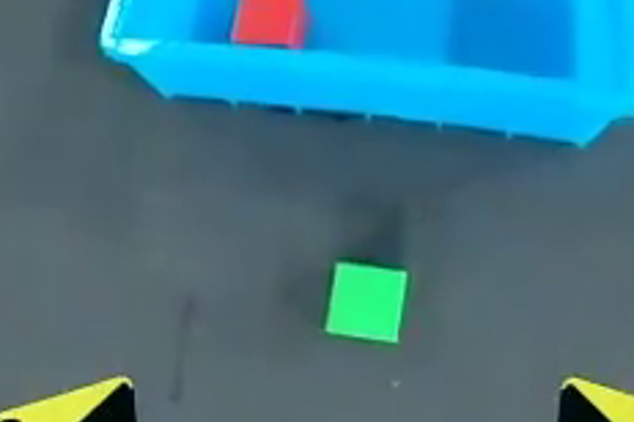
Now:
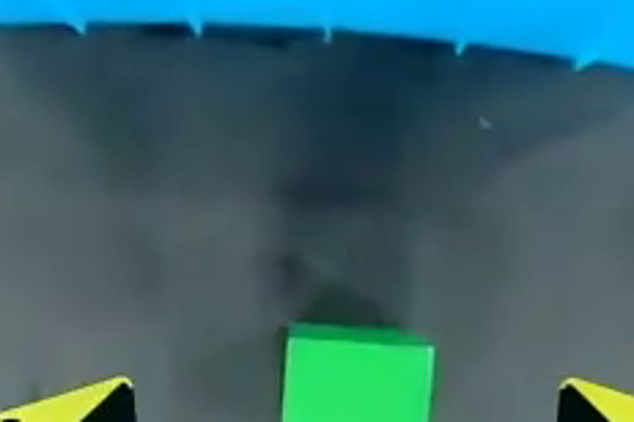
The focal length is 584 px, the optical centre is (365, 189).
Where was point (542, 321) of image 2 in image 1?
[475, 281]
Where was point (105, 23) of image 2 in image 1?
[246, 102]
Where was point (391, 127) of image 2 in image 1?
[399, 170]
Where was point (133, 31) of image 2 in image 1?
[260, 107]
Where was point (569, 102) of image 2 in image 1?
[502, 161]
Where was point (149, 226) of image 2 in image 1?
[268, 214]
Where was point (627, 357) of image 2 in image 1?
[528, 308]
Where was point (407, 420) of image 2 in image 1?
[389, 310]
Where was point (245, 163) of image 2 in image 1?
[322, 184]
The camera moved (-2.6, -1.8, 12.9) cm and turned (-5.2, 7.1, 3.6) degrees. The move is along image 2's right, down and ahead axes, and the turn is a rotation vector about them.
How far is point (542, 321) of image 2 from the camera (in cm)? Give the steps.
Match in image 1: (475, 281)
Lens distortion: too large to triangulate
Estimated depth: about 14.3 cm
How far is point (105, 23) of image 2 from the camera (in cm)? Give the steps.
Match in image 1: (246, 102)
Lens distortion: too large to triangulate
Estimated depth: about 14.4 cm
